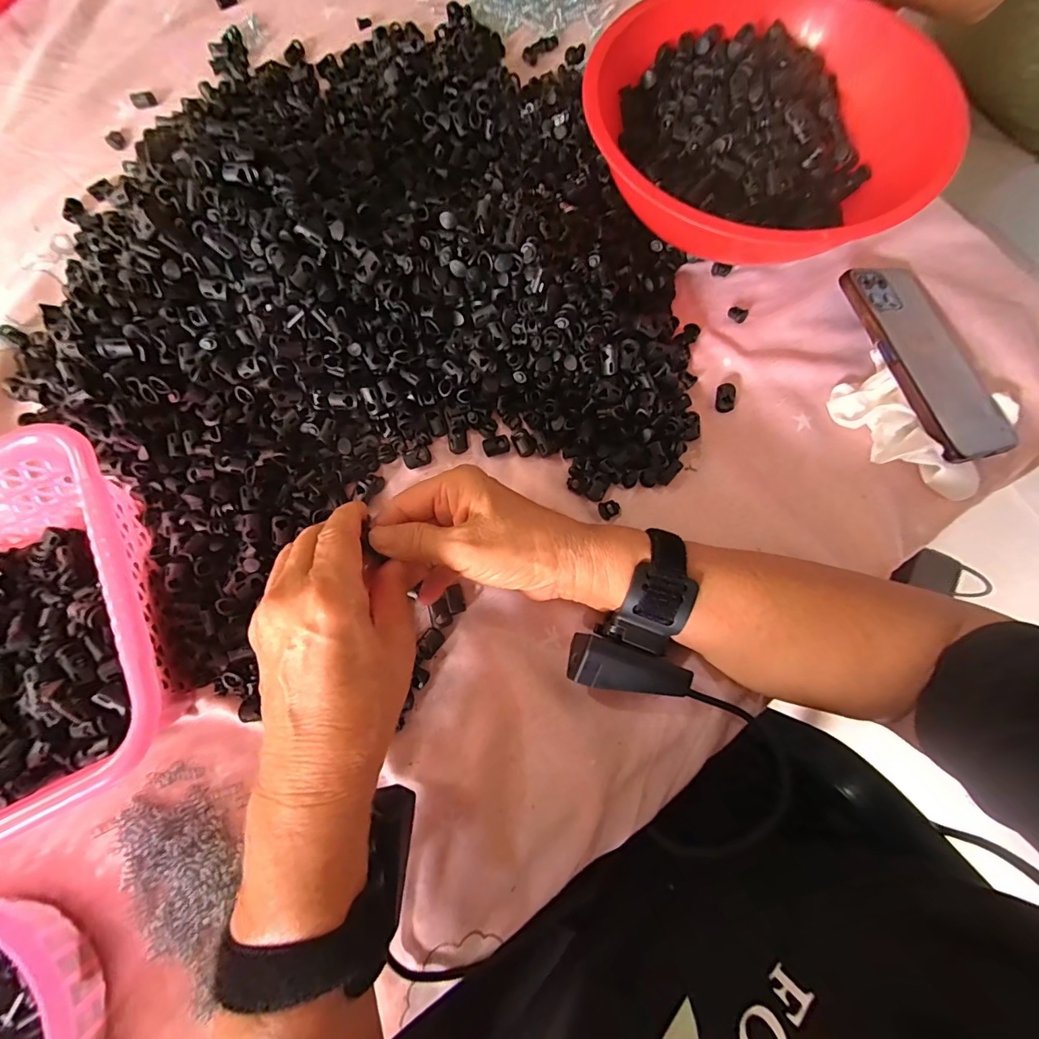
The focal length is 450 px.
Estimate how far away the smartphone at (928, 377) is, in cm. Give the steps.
Opposite edges: (865, 269), (986, 458)
Physical size parallel to the image plane ~ 16.6 cm
Size in the image = sqrt((986 - 865)**2 + (458 - 269)**2) = 224 px
Distance from the camera = focal length * physical size / size in the image = 450 * 16.6 / 224 = 33.3 cm
